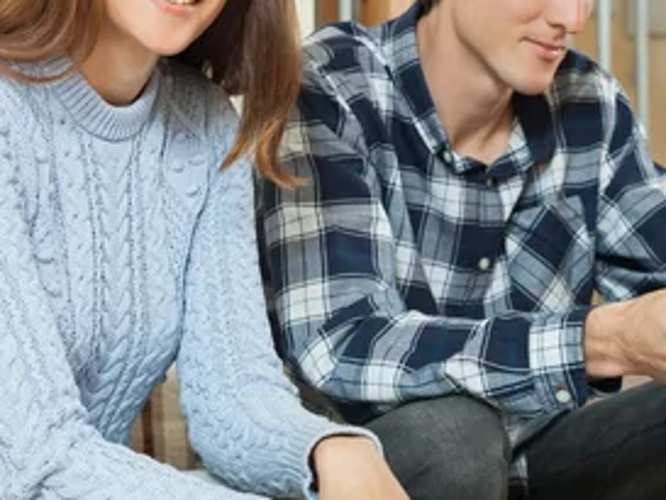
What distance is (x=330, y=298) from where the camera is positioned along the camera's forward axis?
175 cm

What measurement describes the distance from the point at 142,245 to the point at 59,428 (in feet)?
0.81

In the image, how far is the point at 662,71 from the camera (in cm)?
346

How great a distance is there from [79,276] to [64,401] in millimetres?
163

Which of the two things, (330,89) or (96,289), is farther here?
(330,89)

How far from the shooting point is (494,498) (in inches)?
63.3

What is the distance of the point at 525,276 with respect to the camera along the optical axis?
6.37ft

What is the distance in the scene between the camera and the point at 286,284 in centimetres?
177

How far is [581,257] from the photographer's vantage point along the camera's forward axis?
1970 millimetres

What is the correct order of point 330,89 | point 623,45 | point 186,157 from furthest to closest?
point 623,45
point 330,89
point 186,157

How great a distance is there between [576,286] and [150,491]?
85 centimetres

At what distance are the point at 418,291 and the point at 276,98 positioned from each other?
0.38m

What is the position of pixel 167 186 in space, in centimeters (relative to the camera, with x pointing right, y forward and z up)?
(-14, 150, 5)

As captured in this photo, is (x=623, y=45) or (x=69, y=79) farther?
(x=623, y=45)

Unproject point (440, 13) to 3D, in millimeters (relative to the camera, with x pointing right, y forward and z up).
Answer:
(118, 1957, 261)

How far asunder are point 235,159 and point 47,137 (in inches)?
7.5

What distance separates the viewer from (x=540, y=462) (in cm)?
188

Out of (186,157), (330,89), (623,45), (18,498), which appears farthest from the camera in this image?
(623,45)

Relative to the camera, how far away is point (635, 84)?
3.37 meters

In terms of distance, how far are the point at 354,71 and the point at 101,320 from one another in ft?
1.86

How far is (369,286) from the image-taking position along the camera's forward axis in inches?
68.8

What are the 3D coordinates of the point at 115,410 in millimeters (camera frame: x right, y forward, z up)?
(-178, 1470, -132)

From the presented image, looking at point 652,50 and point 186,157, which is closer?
point 186,157
